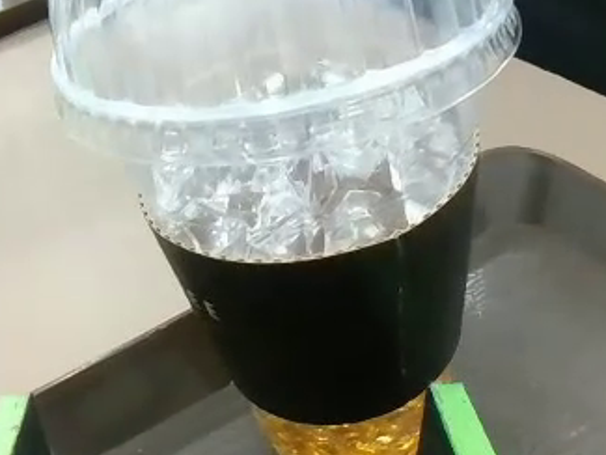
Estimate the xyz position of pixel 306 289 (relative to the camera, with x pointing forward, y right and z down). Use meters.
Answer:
(0.127, 0.001, 0.012)

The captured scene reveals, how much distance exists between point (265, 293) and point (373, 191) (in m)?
0.030

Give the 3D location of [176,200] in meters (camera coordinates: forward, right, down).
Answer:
(0.121, -0.023, -0.005)

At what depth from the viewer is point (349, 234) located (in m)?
0.120

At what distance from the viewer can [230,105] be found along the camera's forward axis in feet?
0.332

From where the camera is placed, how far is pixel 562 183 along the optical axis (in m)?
0.274

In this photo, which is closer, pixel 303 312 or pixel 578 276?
pixel 303 312

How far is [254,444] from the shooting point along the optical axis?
0.736 ft

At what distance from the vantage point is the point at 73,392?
8.83 inches

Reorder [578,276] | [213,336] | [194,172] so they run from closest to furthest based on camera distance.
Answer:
1. [194,172]
2. [213,336]
3. [578,276]

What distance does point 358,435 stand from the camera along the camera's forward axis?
170 mm

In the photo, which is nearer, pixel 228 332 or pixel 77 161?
pixel 228 332

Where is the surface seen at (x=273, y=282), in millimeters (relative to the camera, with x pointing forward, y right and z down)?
(126, -6, 10)

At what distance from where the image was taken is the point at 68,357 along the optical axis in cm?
27.1

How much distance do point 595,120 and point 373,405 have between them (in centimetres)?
25.6

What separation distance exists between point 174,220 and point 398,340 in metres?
0.055

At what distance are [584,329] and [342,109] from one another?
0.180 meters

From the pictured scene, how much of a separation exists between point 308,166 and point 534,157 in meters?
0.199

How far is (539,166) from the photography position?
28.0 cm

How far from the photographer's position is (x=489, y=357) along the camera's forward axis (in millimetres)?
238

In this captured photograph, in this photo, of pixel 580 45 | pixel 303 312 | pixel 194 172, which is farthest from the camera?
pixel 580 45

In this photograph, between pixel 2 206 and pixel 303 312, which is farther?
pixel 2 206

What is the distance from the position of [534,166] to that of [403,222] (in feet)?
0.588
